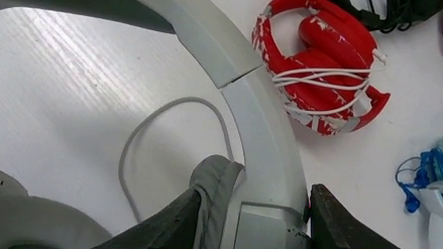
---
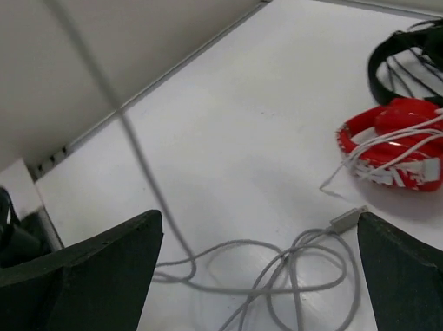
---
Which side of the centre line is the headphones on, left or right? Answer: right
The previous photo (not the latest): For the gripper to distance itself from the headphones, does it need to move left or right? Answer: left
